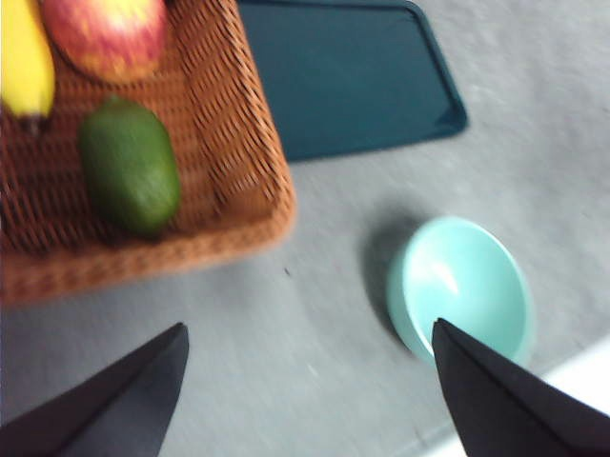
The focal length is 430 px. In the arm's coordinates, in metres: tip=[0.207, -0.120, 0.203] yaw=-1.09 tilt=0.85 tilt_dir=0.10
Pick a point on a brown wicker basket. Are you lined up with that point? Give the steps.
Brown wicker basket: pixel (229, 144)
Where the gripper would land if it went straight down: (202, 381)
Gap right in the image ≈ -0.004 m
Gap up in the image ≈ 0.155 m
Image right, in the arm's axes = (cos(yaw), sin(yaw)) = (cos(-1.09), sin(-1.09)) = (0.462, -0.887)
Image up, in the arm's axes = (-sin(yaw), cos(yaw)) = (0.887, 0.462)
Move = gap right × image right + gap up × image up = -0.004 × (0.462, -0.887) + 0.155 × (0.887, 0.462) = (0.136, 0.075) m
Target = tip + move = (0.207, -0.120) + (0.136, 0.075) = (0.343, -0.045) m
Distance to move = √(0.136² + 0.075²) = 0.155 m
Lined up (within 0.02 m)? 0.155 ≥ 0.02, so no
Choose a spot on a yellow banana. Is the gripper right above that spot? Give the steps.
Yellow banana: pixel (25, 56)
Where the gripper would land if it went straight down: (202, 381)
Gap right in the image ≈ -0.127 m
Gap up in the image ≈ 0.168 m
Image right, in the arm's axes = (cos(yaw), sin(yaw)) = (cos(-1.09), sin(-1.09)) = (0.462, -0.887)
Image up, in the arm's axes = (-sin(yaw), cos(yaw)) = (0.887, 0.462)
Move = gap right × image right + gap up × image up = -0.127 × (0.462, -0.887) + 0.168 × (0.887, 0.462) = (0.090, 0.190) m
Target = tip + move = (0.207, -0.120) + (0.090, 0.190) = (0.297, 0.070) m
Distance to move = √(0.090² + 0.190²) = 0.210 m
Lined up (within 0.02 m)? 0.210 ≥ 0.02, so no
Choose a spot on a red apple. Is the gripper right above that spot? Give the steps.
Red apple: pixel (106, 36)
Where the gripper would land if it went straight down: (202, 381)
Gap right in the image ≈ -0.087 m
Gap up in the image ≈ 0.184 m
Image right, in the arm's axes = (cos(yaw), sin(yaw)) = (cos(-1.09), sin(-1.09)) = (0.462, -0.887)
Image up, in the arm's axes = (-sin(yaw), cos(yaw)) = (0.887, 0.462)
Move = gap right × image right + gap up × image up = -0.087 × (0.462, -0.887) + 0.184 × (0.887, 0.462) = (0.123, 0.162) m
Target = tip + move = (0.207, -0.120) + (0.123, 0.162) = (0.330, 0.042) m
Distance to move = √(0.123² + 0.162²) = 0.203 m
Lined up (within 0.02 m)? 0.203 ≥ 0.02, so no
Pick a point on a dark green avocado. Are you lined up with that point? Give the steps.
Dark green avocado: pixel (130, 168)
Where the gripper would land if it went straight down: (202, 381)
Gap right in the image ≈ -0.062 m
Gap up in the image ≈ 0.107 m
Image right, in the arm's axes = (cos(yaw), sin(yaw)) = (cos(-1.09), sin(-1.09)) = (0.462, -0.887)
Image up, in the arm's axes = (-sin(yaw), cos(yaw)) = (0.887, 0.462)
Move = gap right × image right + gap up × image up = -0.062 × (0.462, -0.887) + 0.107 × (0.887, 0.462) = (0.066, 0.104) m
Target = tip + move = (0.207, -0.120) + (0.066, 0.104) = (0.273, -0.016) m
Distance to move = √(0.066² + 0.104²) = 0.123 m
Lined up (within 0.02 m)? 0.123 ≥ 0.02, so no
